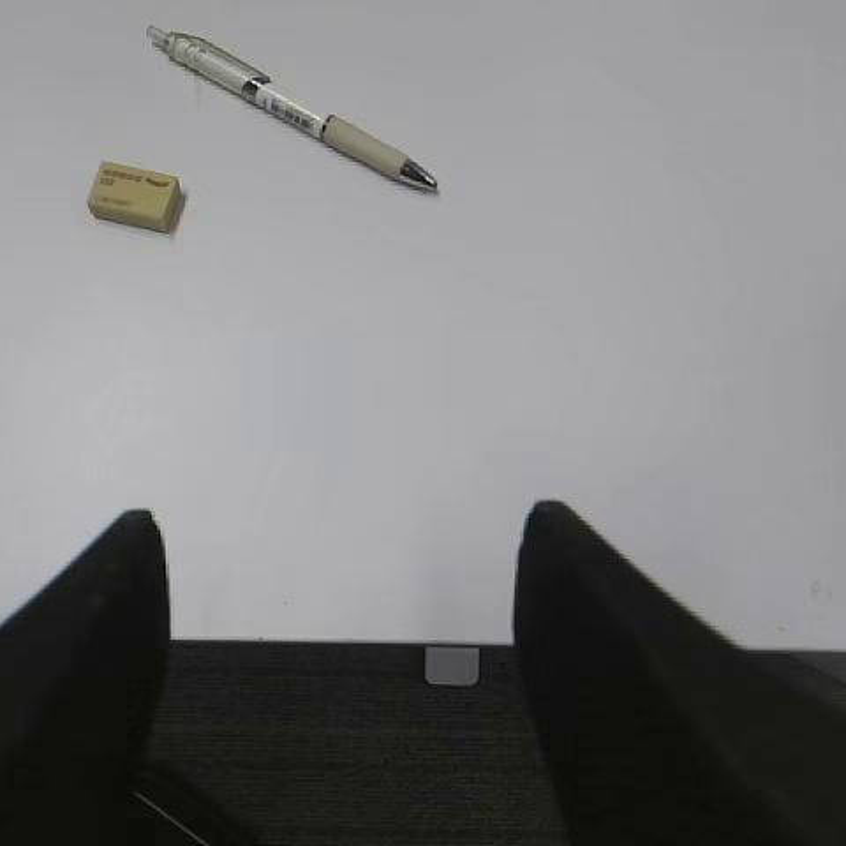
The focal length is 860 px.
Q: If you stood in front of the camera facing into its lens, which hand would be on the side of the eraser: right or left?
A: right
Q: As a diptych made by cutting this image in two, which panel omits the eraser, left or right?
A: right
